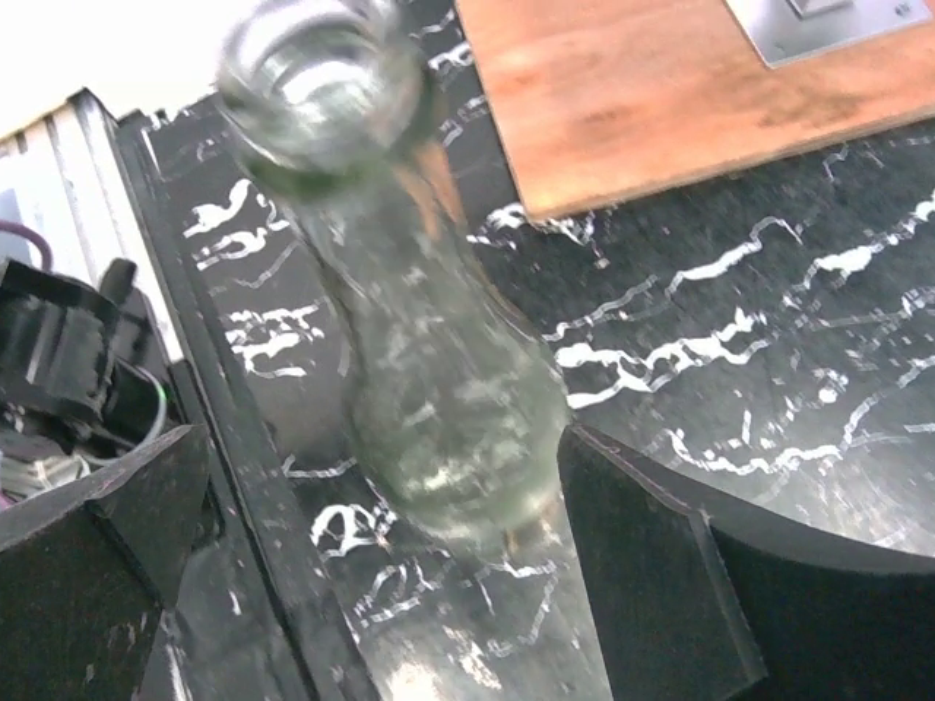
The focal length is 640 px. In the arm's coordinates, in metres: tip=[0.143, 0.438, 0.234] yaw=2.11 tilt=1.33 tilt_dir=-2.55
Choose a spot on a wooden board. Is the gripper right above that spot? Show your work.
Wooden board: pixel (642, 105)
Spot straight below the gripper: (472, 560)
Gap right in the image ≈ 0.132 m
Gap up in the image ≈ 0.275 m
Image right, in the arm's axes = (cos(yaw), sin(yaw)) = (cos(2.11), sin(2.11)) = (-0.513, 0.858)
Image up, in the arm's axes = (-sin(yaw), cos(yaw)) = (-0.858, -0.513)
Move = gap right * image right + gap up * image up = 0.132 * (-0.513, 0.858) + 0.275 * (-0.858, -0.513) = (-0.304, -0.028) m
New position = tip + move = (0.143, 0.438) + (-0.304, -0.028) = (-0.161, 0.410) m
Length of the move = sqrt((-0.304)^2 + (-0.028)^2) = 0.305 m
Lined up (within 0.02 m)? 0.305 >= 0.02, so no
